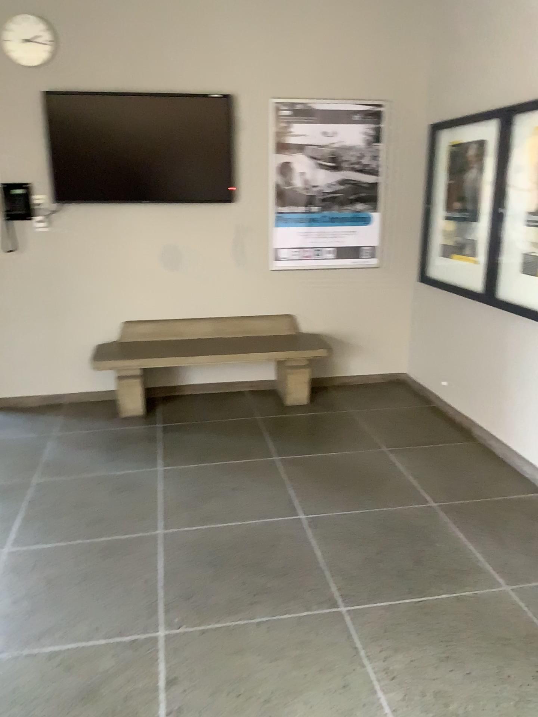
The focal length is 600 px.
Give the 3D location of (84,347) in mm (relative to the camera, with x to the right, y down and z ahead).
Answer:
(-1392, -25, 4523)

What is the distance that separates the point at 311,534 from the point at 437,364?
205cm

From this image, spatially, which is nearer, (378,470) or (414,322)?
(378,470)

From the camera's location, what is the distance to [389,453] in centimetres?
362

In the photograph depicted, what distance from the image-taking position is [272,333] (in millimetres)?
4465

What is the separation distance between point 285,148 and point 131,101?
114cm

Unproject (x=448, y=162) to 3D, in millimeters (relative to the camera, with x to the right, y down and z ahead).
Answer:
(1246, -1299, 4121)

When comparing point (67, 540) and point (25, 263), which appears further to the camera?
point (25, 263)

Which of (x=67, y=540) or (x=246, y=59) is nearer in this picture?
(x=67, y=540)

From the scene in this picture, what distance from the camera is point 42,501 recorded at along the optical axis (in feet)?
10.1

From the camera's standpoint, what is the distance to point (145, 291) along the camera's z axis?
14.8 feet

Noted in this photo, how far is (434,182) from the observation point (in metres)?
4.23

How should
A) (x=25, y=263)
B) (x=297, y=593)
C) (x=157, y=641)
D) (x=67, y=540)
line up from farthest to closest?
(x=25, y=263)
(x=67, y=540)
(x=297, y=593)
(x=157, y=641)

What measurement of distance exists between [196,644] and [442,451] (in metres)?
2.08

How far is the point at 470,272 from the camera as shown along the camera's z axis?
3.83 metres

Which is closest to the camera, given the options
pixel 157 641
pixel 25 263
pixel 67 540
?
pixel 157 641

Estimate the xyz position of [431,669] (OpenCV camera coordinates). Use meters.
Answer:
(0.55, 1.07, 2.00)

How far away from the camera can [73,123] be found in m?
4.06

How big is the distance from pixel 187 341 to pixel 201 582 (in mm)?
2107

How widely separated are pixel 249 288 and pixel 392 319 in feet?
4.03

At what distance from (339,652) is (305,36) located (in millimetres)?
3965

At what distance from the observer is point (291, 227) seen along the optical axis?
459cm

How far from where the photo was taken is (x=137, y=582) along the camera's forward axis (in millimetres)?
2451
